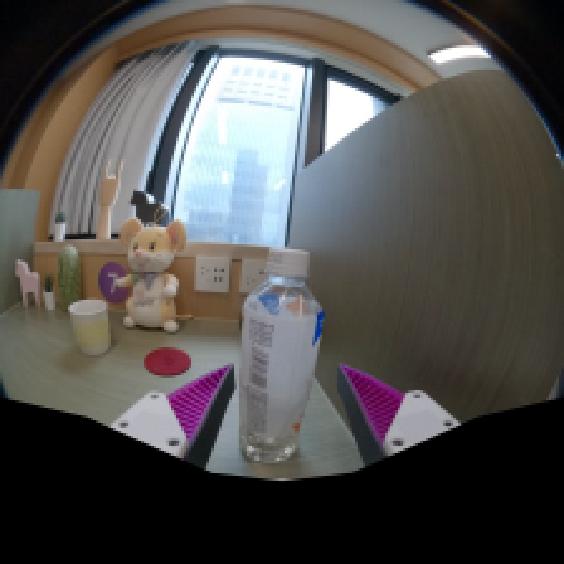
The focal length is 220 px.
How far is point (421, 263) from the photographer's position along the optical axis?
155mm

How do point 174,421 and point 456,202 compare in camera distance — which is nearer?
point 174,421

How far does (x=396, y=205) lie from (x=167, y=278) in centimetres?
46.7

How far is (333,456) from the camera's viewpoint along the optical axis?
0.598 ft

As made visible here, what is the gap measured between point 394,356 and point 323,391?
178 millimetres

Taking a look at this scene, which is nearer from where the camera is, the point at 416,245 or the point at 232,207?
the point at 416,245

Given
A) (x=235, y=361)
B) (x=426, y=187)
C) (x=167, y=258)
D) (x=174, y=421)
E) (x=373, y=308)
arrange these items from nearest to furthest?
(x=174, y=421)
(x=426, y=187)
(x=373, y=308)
(x=235, y=361)
(x=167, y=258)

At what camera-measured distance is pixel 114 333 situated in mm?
377

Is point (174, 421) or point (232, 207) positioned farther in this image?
point (232, 207)

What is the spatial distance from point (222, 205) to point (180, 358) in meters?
0.969

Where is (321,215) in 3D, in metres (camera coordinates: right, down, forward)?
(0.067, -0.116, 0.371)

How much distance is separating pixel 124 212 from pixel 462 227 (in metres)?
1.050

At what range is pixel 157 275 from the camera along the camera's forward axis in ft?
1.442

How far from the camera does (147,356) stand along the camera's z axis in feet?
1.083

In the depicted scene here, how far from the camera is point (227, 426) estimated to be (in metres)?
0.221

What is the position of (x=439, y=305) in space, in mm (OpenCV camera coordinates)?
(118, 19, 134)

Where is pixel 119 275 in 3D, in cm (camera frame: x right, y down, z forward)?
(-45.0, -1.5, 48.3)

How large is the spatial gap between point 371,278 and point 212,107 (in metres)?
1.396

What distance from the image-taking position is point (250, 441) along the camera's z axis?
0.169 m

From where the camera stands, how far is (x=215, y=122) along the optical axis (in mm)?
1001

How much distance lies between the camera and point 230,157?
1080 millimetres

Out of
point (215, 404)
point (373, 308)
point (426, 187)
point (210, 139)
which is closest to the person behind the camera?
point (215, 404)

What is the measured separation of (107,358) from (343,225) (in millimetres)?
459
